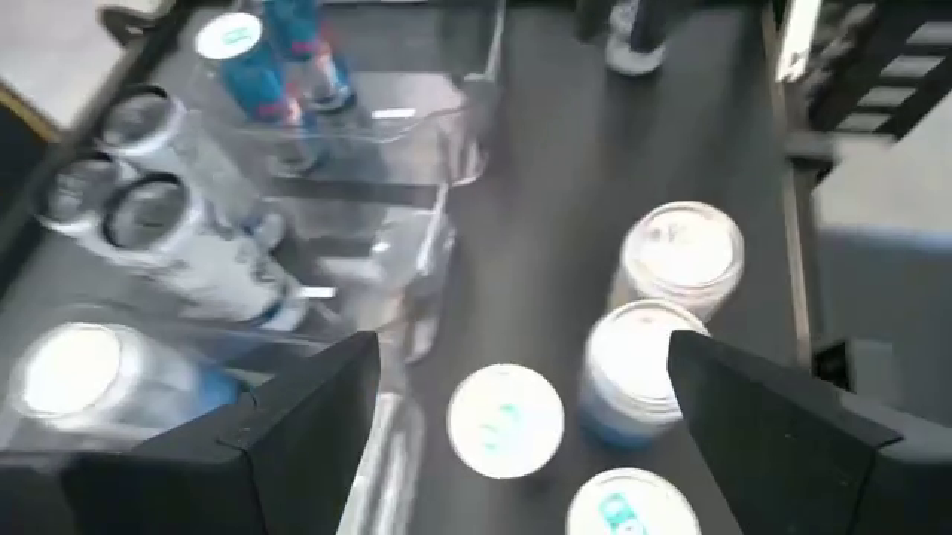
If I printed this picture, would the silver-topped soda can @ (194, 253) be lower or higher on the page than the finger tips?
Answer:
higher
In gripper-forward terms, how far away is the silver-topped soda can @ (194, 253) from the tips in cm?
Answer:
approximately 16.1 centimeters
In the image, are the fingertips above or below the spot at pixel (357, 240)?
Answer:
below
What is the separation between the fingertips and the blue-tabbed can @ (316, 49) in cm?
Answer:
approximately 44.5 centimeters
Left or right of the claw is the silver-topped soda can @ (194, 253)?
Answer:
left
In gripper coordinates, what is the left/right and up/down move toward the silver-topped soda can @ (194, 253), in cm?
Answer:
17.3 centimeters left and 2.7 centimeters down
